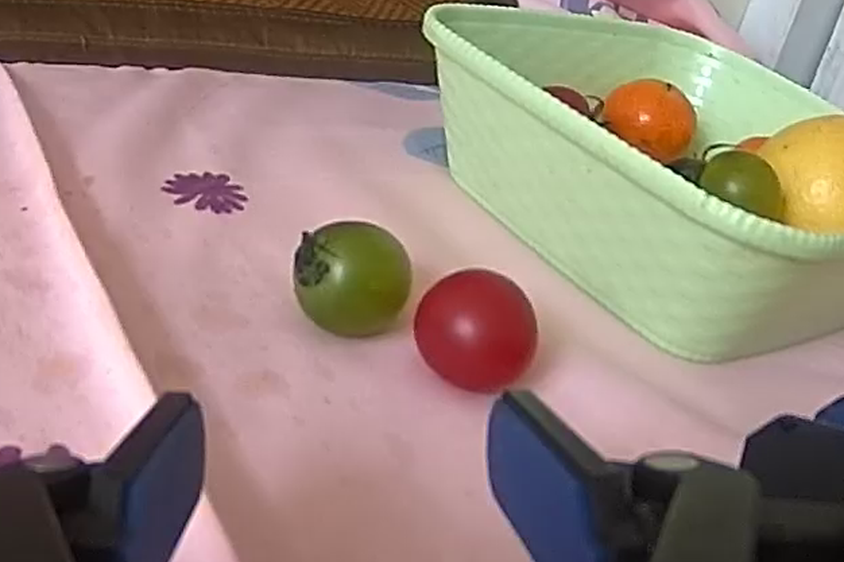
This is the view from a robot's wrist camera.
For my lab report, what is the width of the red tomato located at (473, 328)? The red tomato located at (473, 328) is roughly 3.0 centimetres across.
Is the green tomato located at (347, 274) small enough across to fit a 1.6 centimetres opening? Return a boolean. false
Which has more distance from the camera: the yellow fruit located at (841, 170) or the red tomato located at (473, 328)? Of the red tomato located at (473, 328) and the yellow fruit located at (841, 170), the camera is farther from the yellow fruit.
